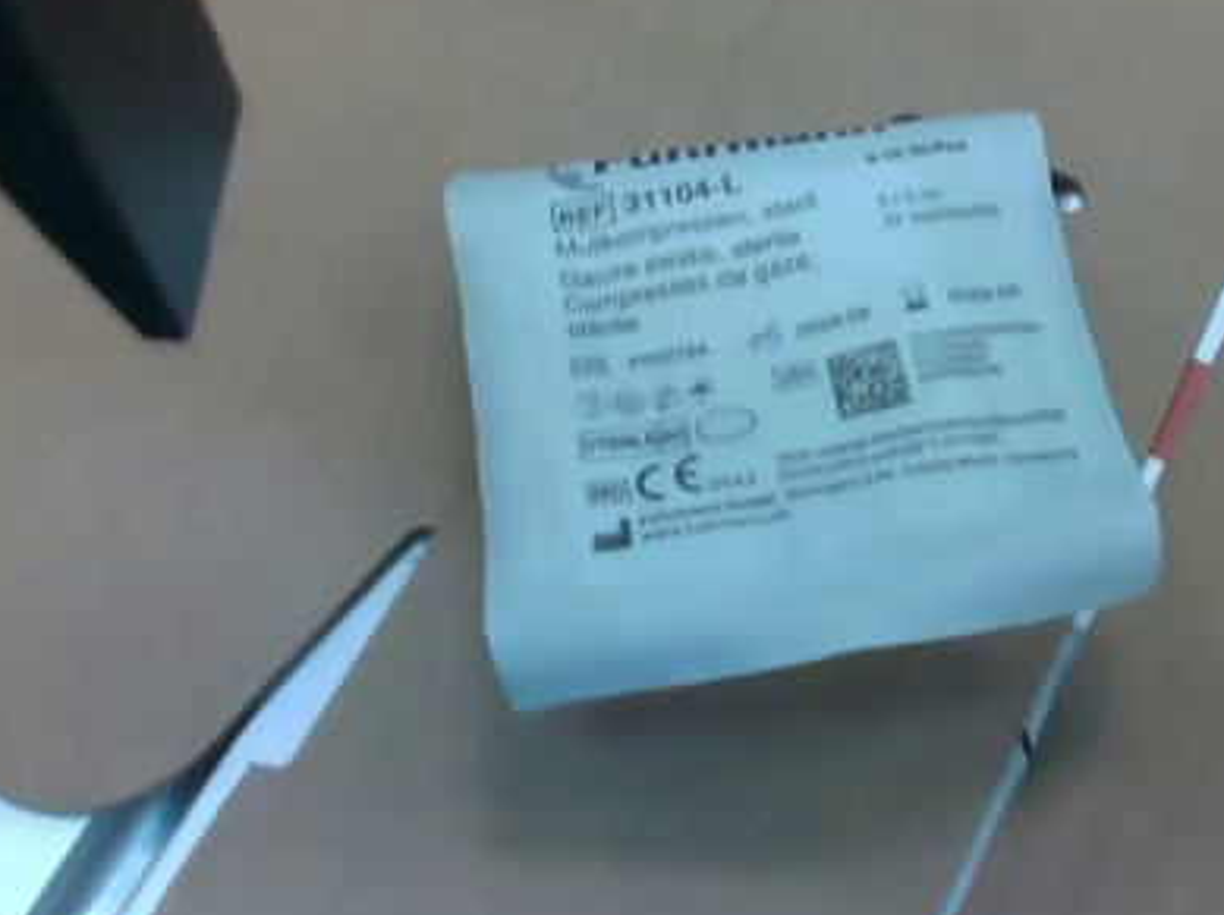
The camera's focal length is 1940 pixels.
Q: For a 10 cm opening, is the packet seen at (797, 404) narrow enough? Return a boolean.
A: True
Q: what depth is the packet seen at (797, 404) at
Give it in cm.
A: 21.3 cm
